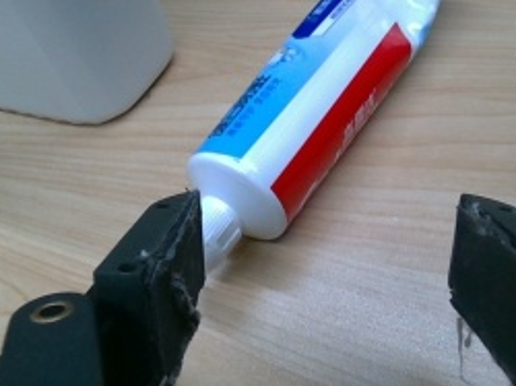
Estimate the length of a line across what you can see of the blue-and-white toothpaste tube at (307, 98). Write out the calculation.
Actual span ~ 3.9 cm
Edges: (267, 66), (354, 136)
Span in pixels = sqrt((354 - 267)**2 + (136 - 66)**2) = 112 px
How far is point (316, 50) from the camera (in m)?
0.162
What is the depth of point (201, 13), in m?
0.259
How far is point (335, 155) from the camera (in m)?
0.156
